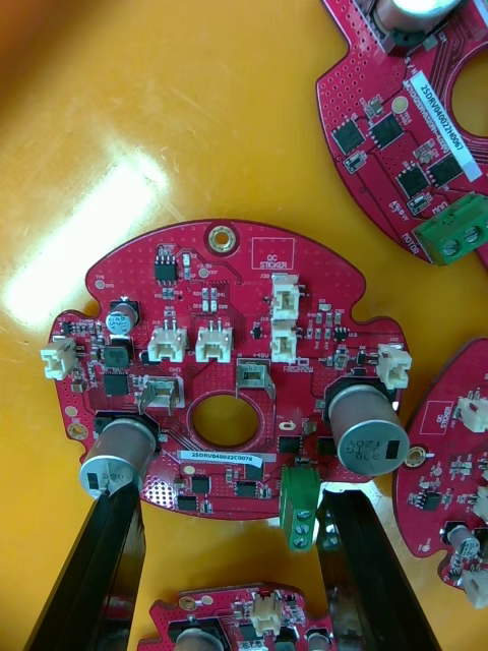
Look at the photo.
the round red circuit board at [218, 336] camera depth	0.10 m.
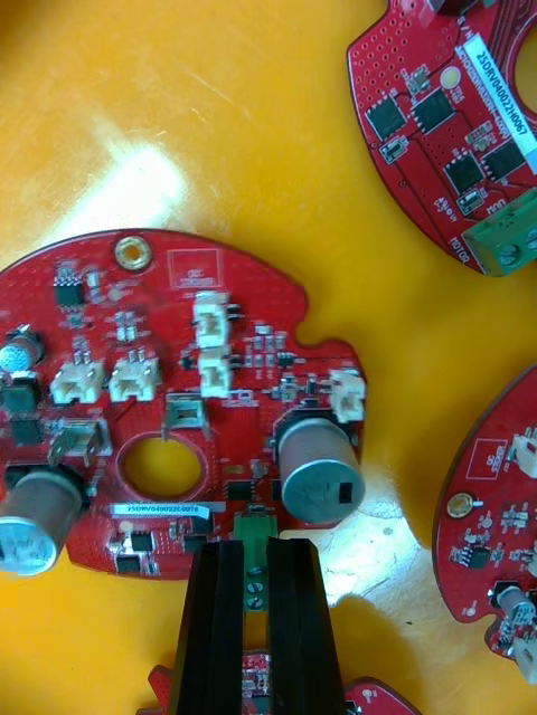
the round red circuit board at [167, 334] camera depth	0.09 m.
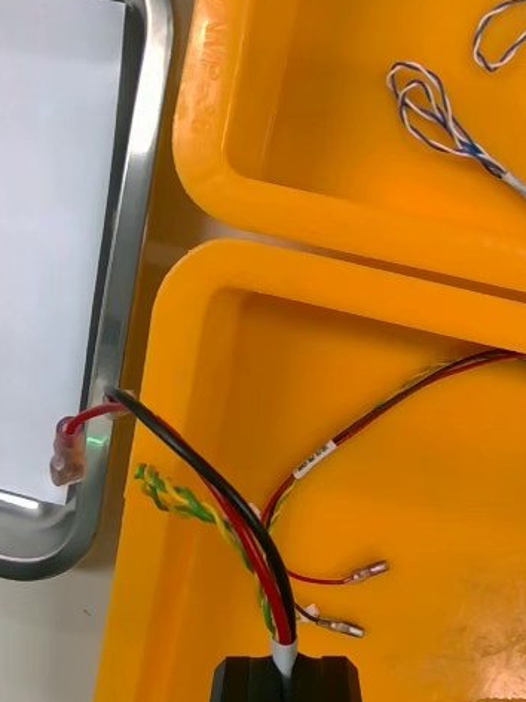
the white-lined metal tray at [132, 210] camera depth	0.22 m.
